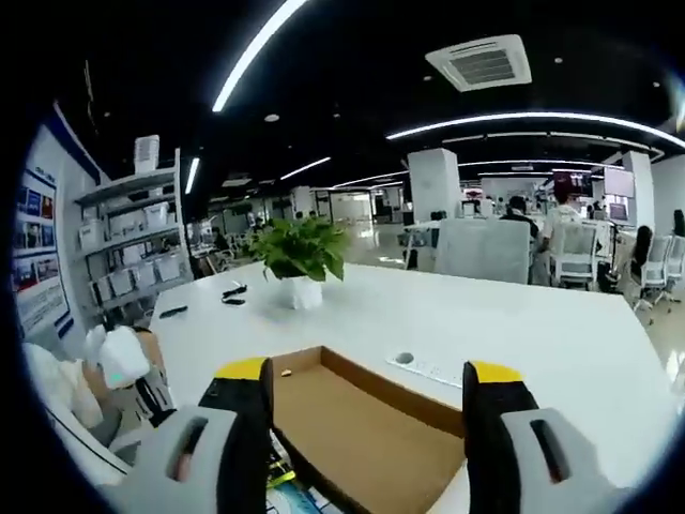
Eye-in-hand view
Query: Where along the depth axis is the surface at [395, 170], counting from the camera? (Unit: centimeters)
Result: 521.8
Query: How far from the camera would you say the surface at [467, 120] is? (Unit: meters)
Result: 2.899
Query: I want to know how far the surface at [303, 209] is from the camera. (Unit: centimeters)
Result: 538.8
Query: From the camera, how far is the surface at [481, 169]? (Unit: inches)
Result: 190.0
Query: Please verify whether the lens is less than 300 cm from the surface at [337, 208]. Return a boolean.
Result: false
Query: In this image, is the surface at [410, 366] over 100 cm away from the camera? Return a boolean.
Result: false
